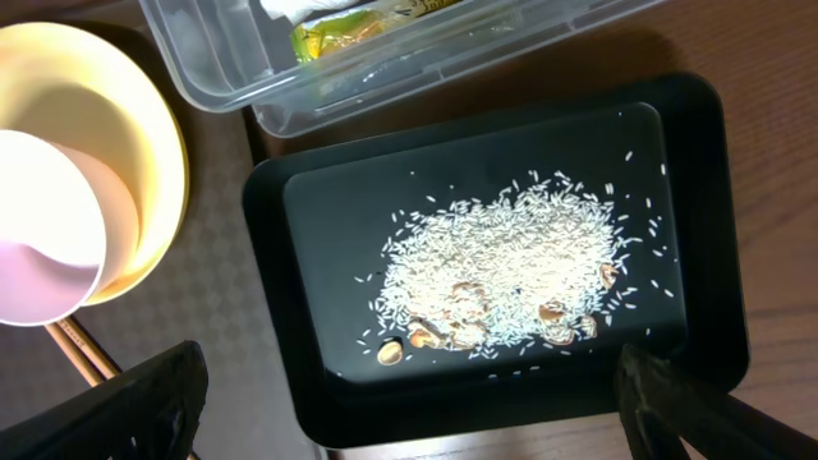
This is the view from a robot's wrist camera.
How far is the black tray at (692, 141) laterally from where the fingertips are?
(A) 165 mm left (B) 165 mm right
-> B
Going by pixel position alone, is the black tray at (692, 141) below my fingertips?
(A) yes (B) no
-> B
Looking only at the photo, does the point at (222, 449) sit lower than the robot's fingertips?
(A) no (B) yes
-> B
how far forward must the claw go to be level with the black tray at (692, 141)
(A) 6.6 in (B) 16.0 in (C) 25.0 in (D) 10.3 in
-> A
